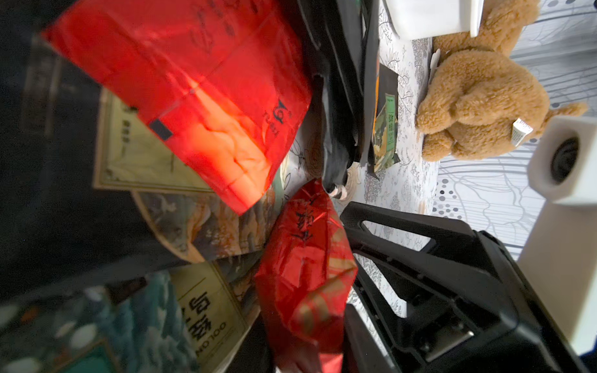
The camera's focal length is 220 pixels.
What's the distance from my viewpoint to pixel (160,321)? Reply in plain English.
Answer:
The picture puts pixel (160,321) at a depth of 6.3 centimetres.
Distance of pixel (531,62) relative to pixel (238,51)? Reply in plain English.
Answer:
The estimated distance from pixel (531,62) to pixel (238,51) is 89.5 centimetres.
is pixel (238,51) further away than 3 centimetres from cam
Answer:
yes
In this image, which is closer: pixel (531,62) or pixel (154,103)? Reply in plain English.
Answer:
Checking pixel (531,62) against pixel (154,103), the one with less depth is pixel (154,103).
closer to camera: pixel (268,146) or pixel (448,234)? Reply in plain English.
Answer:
Between pixel (448,234) and pixel (268,146), the nearer to the camera turns out to be pixel (268,146).
